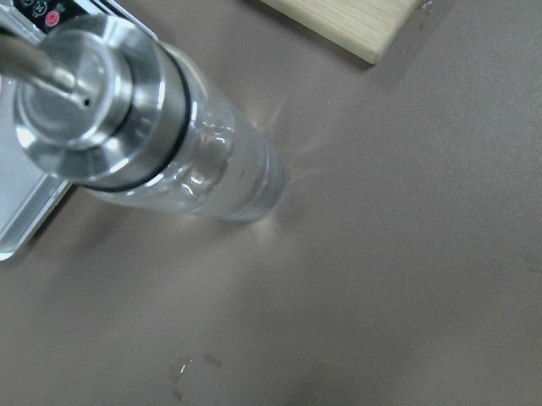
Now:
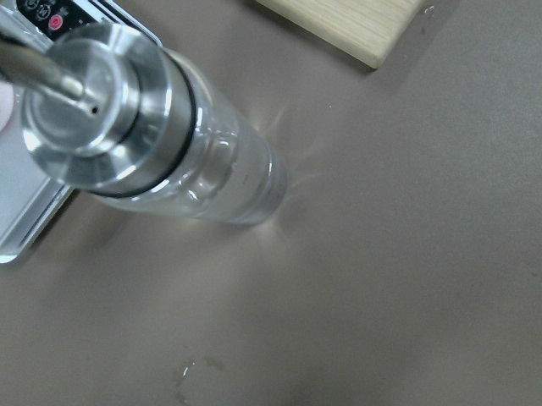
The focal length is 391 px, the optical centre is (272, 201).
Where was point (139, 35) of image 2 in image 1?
[133, 27]
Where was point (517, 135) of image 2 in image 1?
[515, 131]
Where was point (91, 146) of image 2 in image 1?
[83, 139]
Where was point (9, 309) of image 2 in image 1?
[6, 307]
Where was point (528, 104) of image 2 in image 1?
[526, 99]
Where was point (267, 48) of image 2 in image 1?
[264, 44]
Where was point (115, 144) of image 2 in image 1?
[108, 137]
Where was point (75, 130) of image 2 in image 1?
[68, 123]
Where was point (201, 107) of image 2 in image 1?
[195, 101]
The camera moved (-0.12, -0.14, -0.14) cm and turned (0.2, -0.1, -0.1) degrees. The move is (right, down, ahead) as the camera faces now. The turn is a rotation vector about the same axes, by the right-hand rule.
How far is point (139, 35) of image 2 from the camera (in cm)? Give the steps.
In image 1: (133, 27)
Lens distortion: small
Corrected for the turn = (133, 27) rotated by (-0.2, 0.1, 0.1) degrees = (134, 28)
Parallax in y = 28 - 35 = -7 px, too small to triangulate
Depth by eye ≈ 11.6 cm
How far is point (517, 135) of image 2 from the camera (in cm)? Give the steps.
In image 1: (515, 131)
Lens distortion: small
Corrected for the turn = (515, 131) rotated by (-0.2, 0.1, 0.1) degrees = (516, 133)
Parallax in y = 133 - 135 = -2 px, too small to triangulate
Depth by eye ≈ 24.4 cm
